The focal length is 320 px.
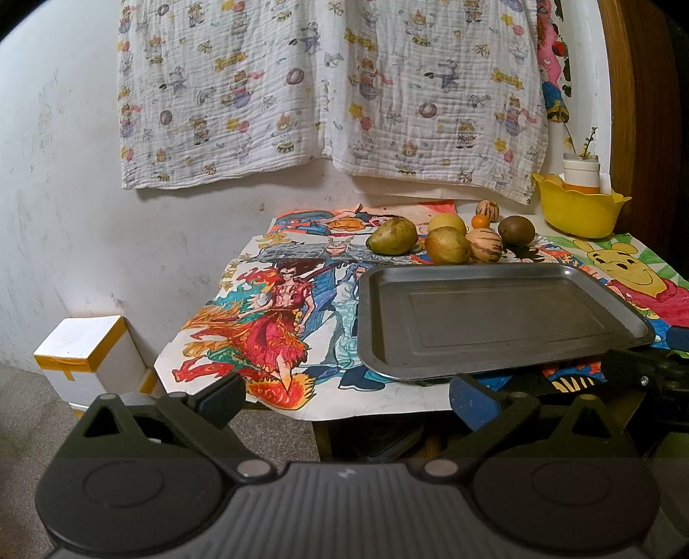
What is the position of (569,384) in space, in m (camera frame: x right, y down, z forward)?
(0.176, 0.068, 0.202)

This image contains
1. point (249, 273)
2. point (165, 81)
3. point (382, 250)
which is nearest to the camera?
point (249, 273)

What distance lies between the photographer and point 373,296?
34.0 centimetres

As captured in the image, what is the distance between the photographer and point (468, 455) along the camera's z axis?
0.062 meters

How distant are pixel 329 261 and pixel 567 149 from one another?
2.027ft

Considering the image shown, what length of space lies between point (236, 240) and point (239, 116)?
28.4 cm

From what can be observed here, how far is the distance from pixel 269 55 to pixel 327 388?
0.622 meters

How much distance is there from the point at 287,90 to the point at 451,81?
0.321 m

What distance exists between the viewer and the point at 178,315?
0.809 metres

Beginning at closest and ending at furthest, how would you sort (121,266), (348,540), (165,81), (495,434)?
(348,540), (495,434), (165,81), (121,266)

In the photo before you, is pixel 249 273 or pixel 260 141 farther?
pixel 260 141

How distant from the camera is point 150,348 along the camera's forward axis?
879mm

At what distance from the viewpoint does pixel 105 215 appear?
663mm

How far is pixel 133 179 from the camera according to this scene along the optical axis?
0.604 meters

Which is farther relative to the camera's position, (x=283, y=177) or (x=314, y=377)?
(x=283, y=177)

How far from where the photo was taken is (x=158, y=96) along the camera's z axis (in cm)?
51.0

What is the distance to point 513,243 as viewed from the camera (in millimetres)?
463

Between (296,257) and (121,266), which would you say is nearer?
(296,257)

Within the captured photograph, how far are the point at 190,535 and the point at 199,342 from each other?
0.843 feet

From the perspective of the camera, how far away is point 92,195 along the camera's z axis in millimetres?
633

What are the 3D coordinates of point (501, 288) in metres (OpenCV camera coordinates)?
(0.183, -0.011, 0.349)

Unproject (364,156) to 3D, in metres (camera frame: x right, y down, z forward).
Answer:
(0.031, -0.261, 0.547)

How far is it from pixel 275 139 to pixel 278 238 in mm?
227
